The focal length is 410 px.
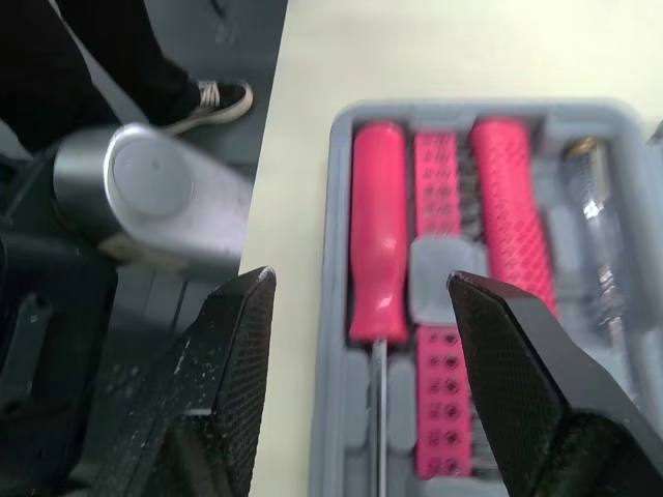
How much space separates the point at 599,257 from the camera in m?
0.149

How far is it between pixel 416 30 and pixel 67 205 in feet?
0.756

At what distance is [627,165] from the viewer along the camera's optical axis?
15.2 centimetres

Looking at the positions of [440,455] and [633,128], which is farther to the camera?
[633,128]

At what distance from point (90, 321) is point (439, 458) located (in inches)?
8.36

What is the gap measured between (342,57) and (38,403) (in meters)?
0.235

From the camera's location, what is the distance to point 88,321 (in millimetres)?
240

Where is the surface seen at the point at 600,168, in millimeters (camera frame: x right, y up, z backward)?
(108, 34, -159)

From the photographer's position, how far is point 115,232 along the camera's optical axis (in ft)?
0.839

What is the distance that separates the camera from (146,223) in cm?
26.3

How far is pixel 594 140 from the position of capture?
159mm

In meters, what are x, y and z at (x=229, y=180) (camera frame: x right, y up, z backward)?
(-0.080, 0.058, -0.325)

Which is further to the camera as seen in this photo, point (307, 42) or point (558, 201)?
point (307, 42)

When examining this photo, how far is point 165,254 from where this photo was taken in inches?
10.99

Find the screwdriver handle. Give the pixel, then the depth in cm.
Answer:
(375, 249), 14.9 cm

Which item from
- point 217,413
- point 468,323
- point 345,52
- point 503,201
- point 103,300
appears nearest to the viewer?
point 217,413

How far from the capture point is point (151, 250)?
0.272 m

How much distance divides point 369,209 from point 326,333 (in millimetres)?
50
